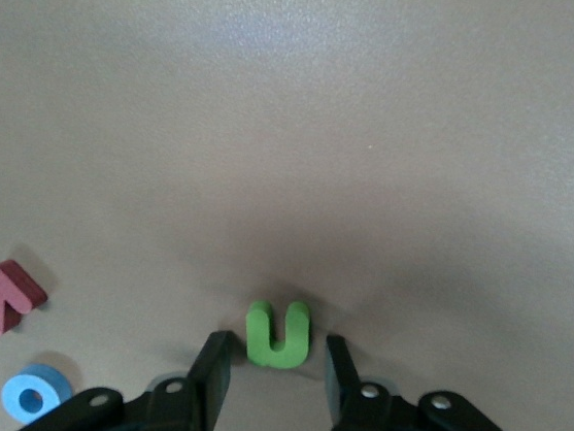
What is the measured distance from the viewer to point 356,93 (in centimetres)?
13.4

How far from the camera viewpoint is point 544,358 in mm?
147

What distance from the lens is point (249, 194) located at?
146 mm

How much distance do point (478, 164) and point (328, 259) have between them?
0.063m

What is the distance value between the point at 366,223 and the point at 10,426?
0.585 ft

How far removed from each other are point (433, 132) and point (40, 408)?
7.47 inches

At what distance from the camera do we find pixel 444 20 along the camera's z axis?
0.126m

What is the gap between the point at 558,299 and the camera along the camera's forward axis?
0.141 meters

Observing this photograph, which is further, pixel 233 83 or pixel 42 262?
pixel 42 262

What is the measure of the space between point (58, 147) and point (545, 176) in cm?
17.5

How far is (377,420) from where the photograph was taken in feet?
0.334

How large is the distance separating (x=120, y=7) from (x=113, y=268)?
0.094m

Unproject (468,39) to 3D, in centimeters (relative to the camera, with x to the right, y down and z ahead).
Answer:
(5.9, -5.7, 12.6)

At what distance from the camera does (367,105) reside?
13.4 centimetres

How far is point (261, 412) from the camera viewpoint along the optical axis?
0.166m

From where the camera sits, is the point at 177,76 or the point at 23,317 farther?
the point at 23,317

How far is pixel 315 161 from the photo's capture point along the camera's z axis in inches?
5.53

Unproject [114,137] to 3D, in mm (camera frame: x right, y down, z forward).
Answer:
(-62, -28, 147)

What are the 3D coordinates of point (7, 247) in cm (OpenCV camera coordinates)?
(-11.0, 1.3, 16.1)

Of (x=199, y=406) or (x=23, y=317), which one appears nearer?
(x=199, y=406)

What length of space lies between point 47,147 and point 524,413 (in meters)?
0.209
